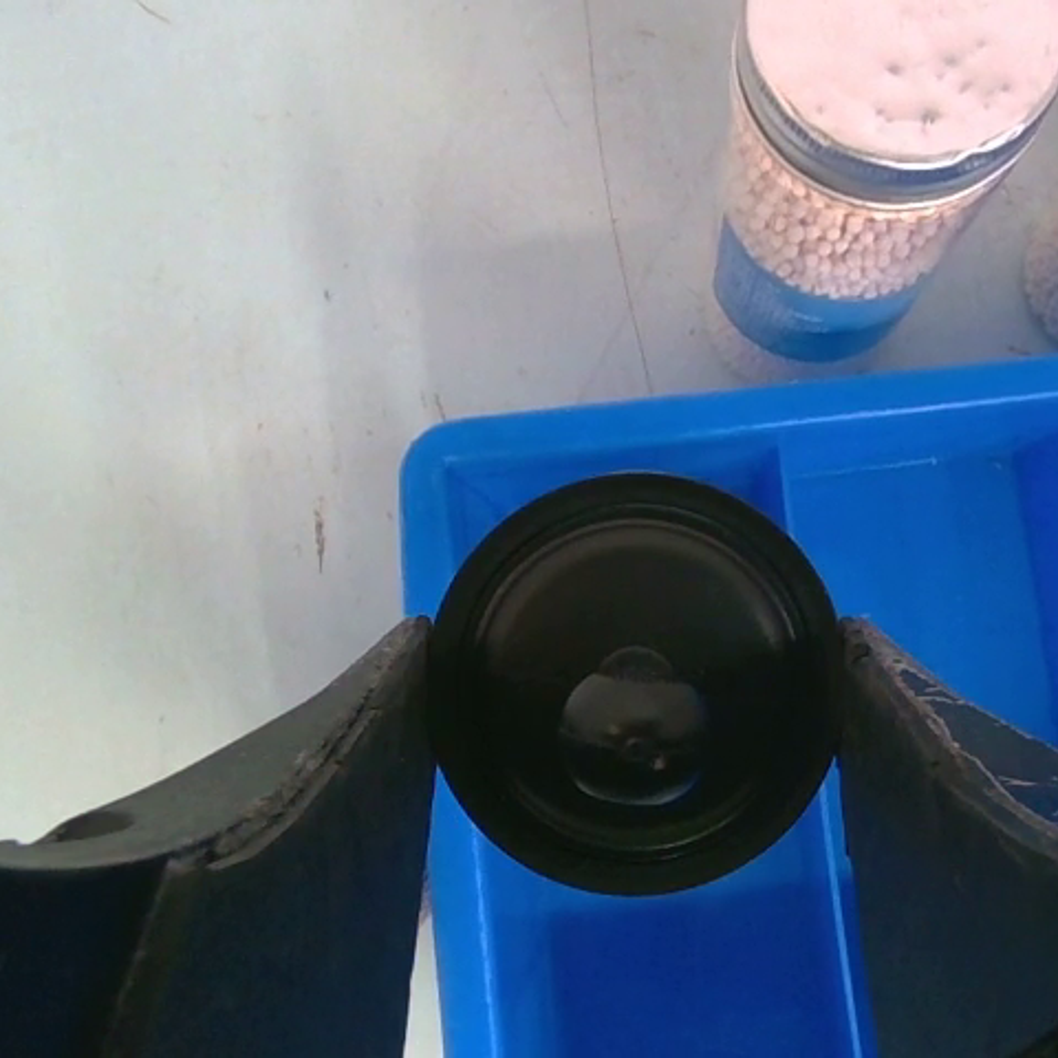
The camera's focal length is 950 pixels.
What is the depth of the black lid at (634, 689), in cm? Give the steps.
Physical size ≈ 6.1 cm
Endpoints: (634, 474), (634, 893)
Size in pixels = 893 - 474 = 419 px
Depth = focal length × physical size / size in pixels = 950 × 6.1 / 419 = 13.8 cm
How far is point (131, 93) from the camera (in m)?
0.32
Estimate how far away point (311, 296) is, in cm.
31.0
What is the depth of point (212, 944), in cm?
6.1
